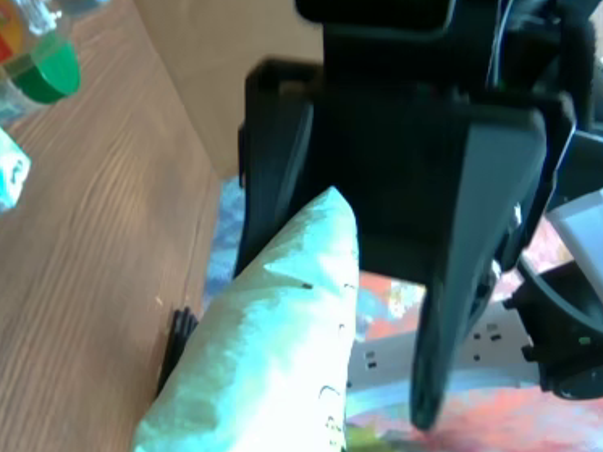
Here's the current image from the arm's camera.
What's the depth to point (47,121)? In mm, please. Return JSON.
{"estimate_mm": 483}
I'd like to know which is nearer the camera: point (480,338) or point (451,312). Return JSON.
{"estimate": "point (451,312)"}
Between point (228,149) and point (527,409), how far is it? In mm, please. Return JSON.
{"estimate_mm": 993}
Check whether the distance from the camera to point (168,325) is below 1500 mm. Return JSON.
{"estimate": true}
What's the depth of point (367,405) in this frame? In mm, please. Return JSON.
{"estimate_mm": 461}
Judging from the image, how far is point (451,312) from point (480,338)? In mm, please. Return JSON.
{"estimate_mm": 354}
